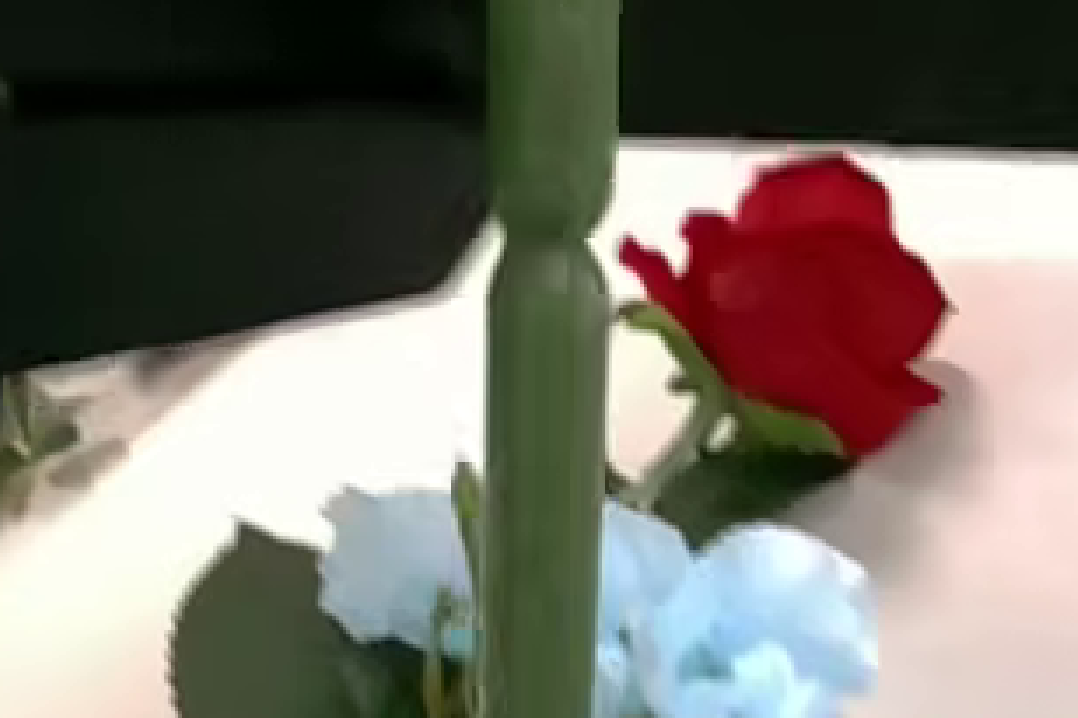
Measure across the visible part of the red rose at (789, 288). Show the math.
Physical size ~ 7.4 cm
Opposite edges: (742, 202), (877, 447)
Size in the image = sqrt((877 - 742)**2 + (447 - 202)**2) = 280 px
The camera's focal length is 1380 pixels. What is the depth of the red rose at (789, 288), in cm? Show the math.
Depth = focal length * physical size / size in the image = 1380 * 7.4 / 280 = 36.5 cm
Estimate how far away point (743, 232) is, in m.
0.354
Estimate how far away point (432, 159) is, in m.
0.117
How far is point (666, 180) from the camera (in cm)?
53.5
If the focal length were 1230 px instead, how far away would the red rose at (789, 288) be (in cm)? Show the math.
Depth = focal length * physical size / size in the image = 1230 * 7.4 / 280 = 32.5 cm
